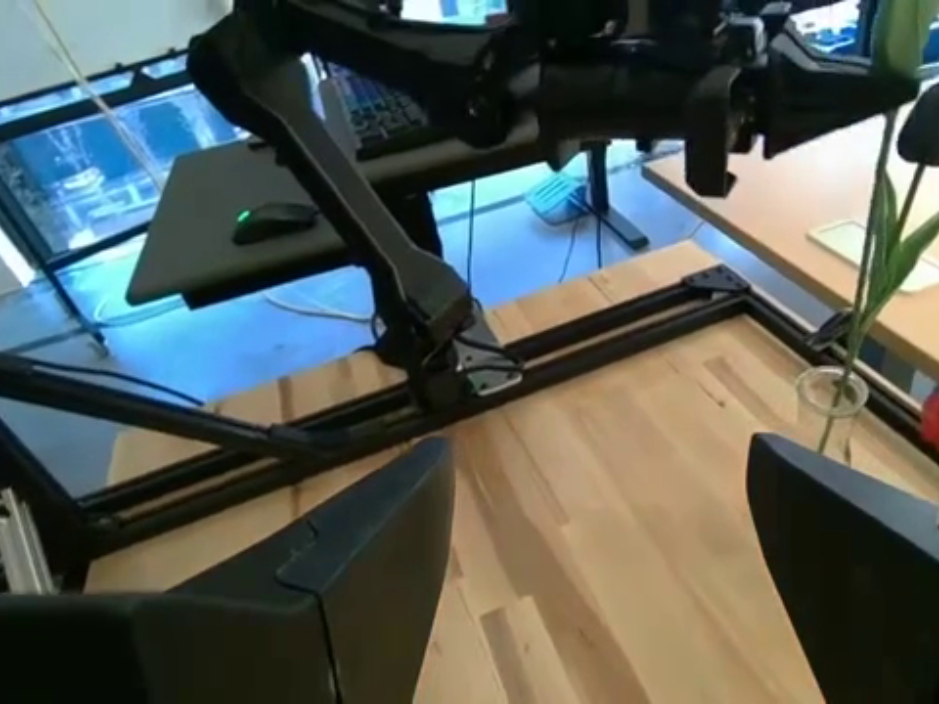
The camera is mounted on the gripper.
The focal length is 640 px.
Operator: Relative to the gripper, how far over to the left or right is the dark tulip, in inches? Number only. Positive means right.
Robot: +7.4
Operator: How far is the stem at [840, 390] from where the fingertips are, in inches? Number only.
Robot: 15.0
Operator: If the end effector travels 5.6 inches straight along where it's pointed, does it stop short of the dark tulip? Yes or no?
Robot: Yes.
Operator: From the gripper's perspective, how far above or below its aim is the dark tulip, in inches? Number only. Positive means up.
Robot: +2.0
